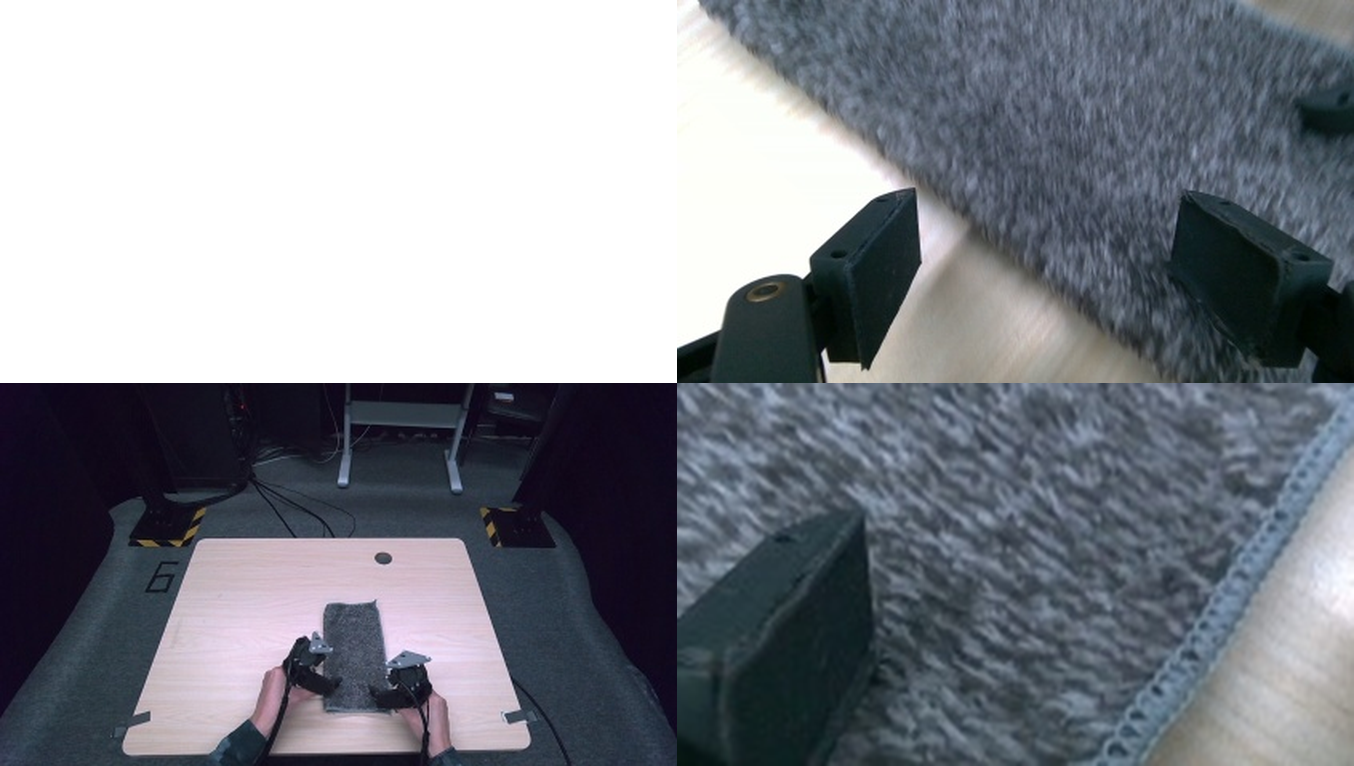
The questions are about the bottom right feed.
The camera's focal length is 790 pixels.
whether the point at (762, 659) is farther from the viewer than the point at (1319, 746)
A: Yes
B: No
B
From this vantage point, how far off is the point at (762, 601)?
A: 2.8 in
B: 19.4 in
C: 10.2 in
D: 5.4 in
A
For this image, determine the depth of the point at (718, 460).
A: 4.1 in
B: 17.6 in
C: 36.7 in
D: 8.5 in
A
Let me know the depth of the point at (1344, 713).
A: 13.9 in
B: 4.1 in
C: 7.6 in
B
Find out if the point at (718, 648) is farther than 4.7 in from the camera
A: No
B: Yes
A
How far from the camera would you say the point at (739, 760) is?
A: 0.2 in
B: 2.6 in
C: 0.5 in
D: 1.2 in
B
